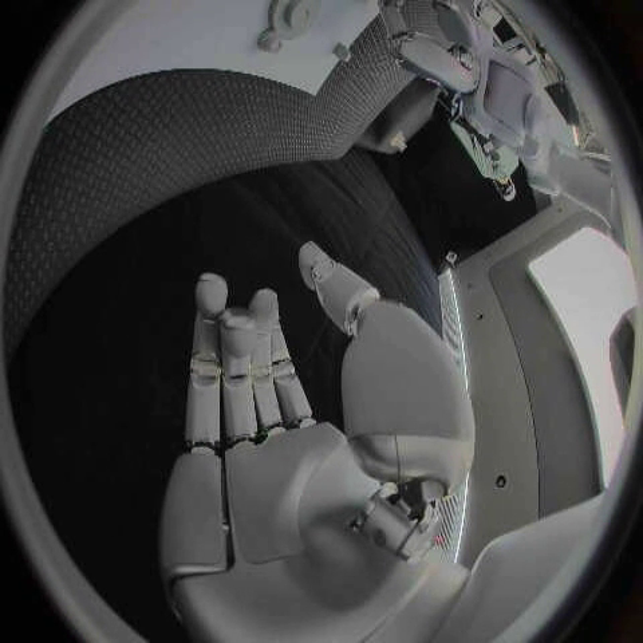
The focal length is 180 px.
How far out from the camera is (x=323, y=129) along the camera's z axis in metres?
0.36

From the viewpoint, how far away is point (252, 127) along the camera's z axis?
8.10 inches

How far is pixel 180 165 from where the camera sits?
0.516 feet

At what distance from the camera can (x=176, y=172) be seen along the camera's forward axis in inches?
6.28

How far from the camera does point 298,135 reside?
1.026 feet

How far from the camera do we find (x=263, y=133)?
23.4 centimetres

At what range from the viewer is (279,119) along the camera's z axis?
0.759 ft

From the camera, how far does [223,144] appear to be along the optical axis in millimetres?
189
